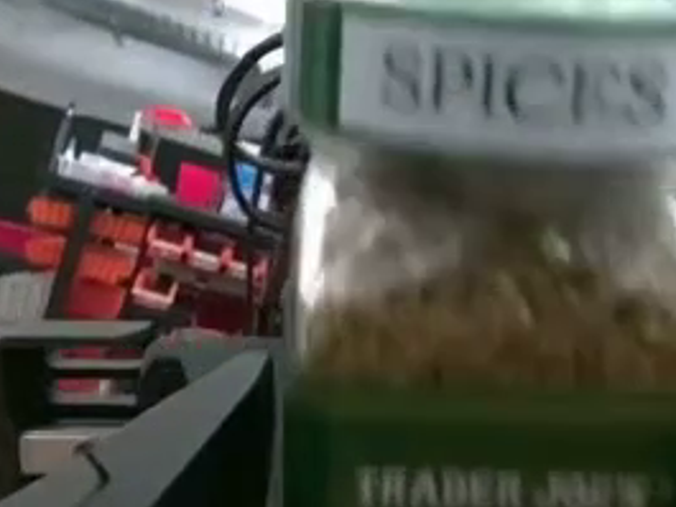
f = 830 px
Would you say pixel (442, 103) sits under 0.11 meters away from the camera? Format: JSON -> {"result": true}
What is the depth value of pixel (294, 454)? Report lengths in metres. Format: JSON -> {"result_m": 0.076}
Work out how far pixel (90, 77) is from the camera's viewpoint. Report lengths in metres. Format: JSON -> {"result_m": 4.877}
Estimate the depth separation of pixel (93, 421) relative to pixel (593, 467). Report lengths in metres. Format: JSON -> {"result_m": 0.122}
Pixel (93, 421) is how far from pixel (442, 103)? Report lengths in metres. Format: JSON -> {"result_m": 0.153}
